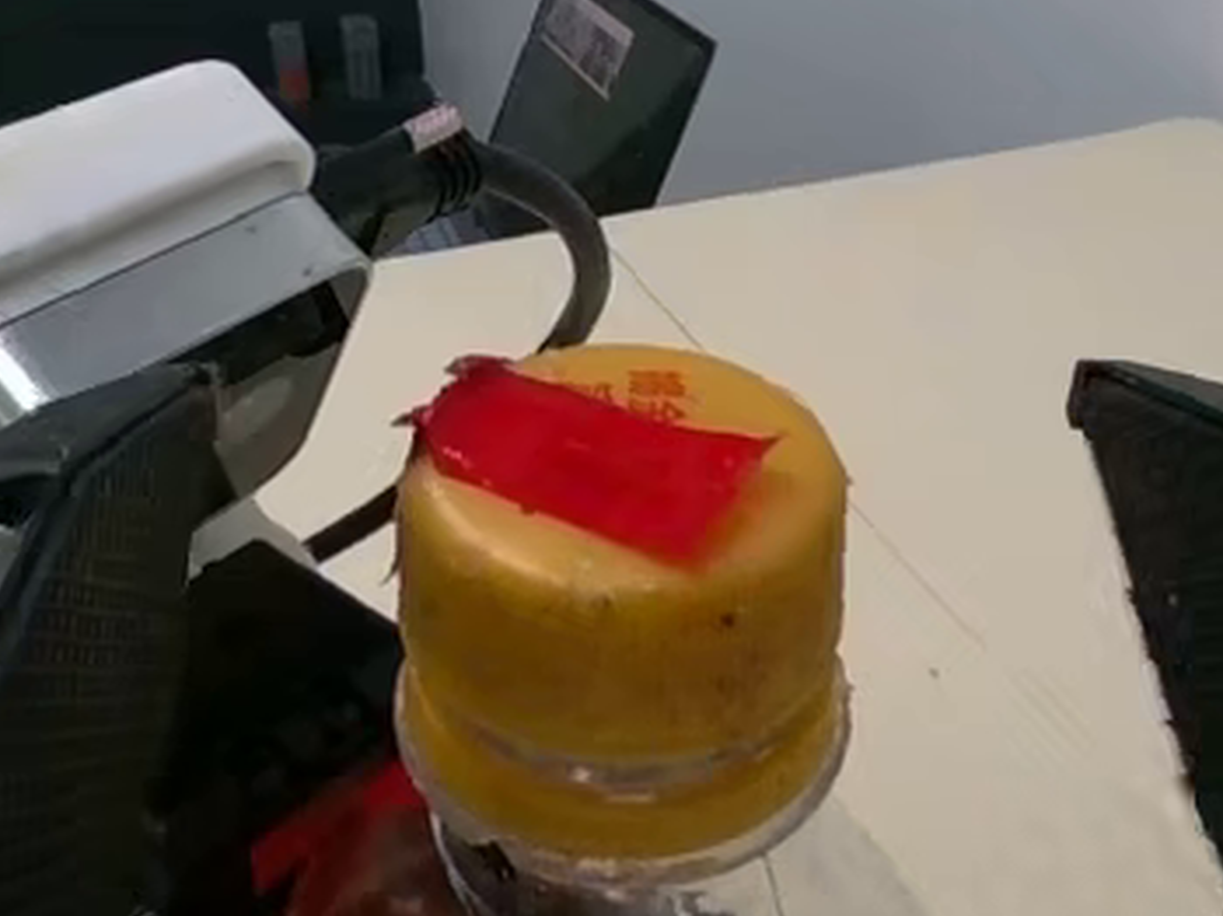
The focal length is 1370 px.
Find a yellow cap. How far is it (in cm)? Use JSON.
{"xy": [606, 700], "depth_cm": 8.5}
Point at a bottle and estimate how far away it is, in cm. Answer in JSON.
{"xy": [574, 561], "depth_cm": 8.5}
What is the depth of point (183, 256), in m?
0.122
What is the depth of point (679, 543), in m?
0.085
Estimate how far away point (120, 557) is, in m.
0.083
